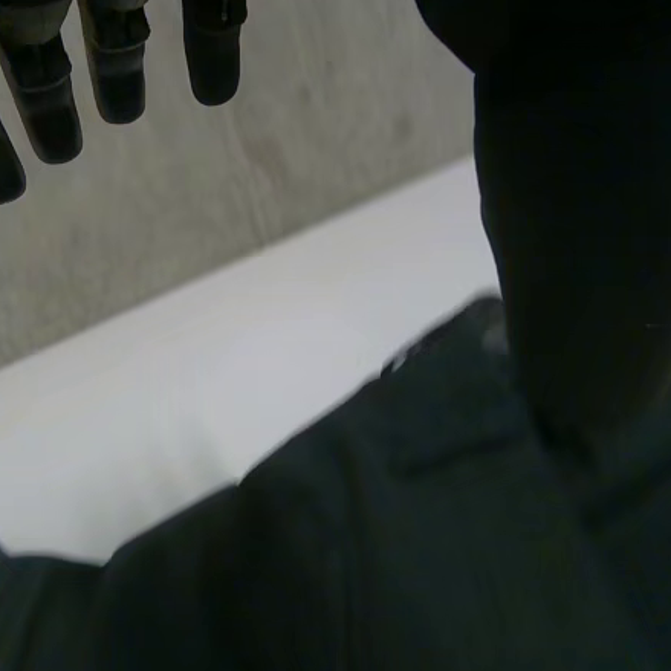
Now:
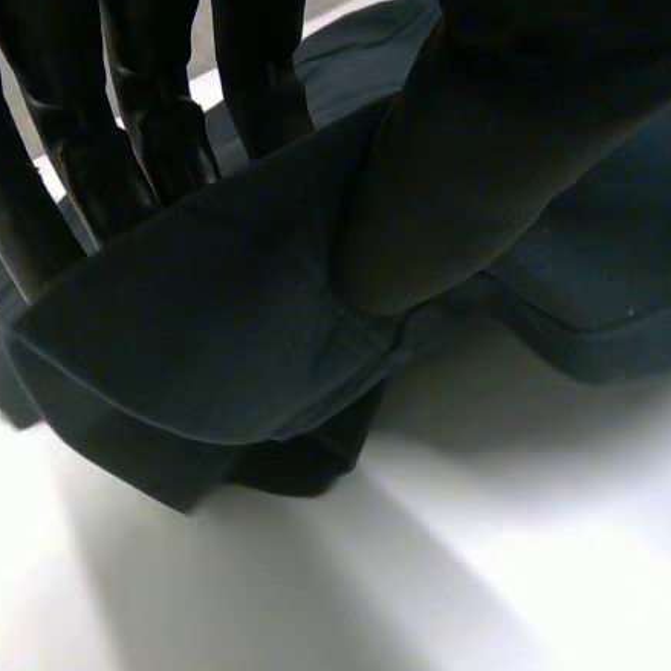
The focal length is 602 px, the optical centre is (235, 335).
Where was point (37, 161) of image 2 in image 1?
[210, 276]
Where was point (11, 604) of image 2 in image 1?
out of view
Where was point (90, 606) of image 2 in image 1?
out of view
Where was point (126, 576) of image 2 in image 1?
out of view
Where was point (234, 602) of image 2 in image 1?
out of view
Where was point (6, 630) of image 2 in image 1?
out of view
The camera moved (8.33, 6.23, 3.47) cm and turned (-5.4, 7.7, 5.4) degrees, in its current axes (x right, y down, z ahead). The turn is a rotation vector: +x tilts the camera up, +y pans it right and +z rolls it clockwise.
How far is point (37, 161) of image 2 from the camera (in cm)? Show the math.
In image 1: (210, 276)
Lens distortion: small
Corrected for the turn = (210, 276) rotated by (5.4, -7.7, -5.4) degrees = (119, 223)
Parallax in x = 119 - 37 = 82 px
Pixels from centre = 119 - 235 = -116 px
Depth = (focal length * move right - pixels from centre * move ahead) / parallax = (602 * 8.33 - (-116) * 3.47) / 82 = (5014.66 - (-402.52)) / 82 = 5417.18 / 82 = 66.1 cm
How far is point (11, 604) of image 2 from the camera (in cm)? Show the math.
In image 1: out of view, so can't triangulate
Estimated depth ≈ 20.1 cm
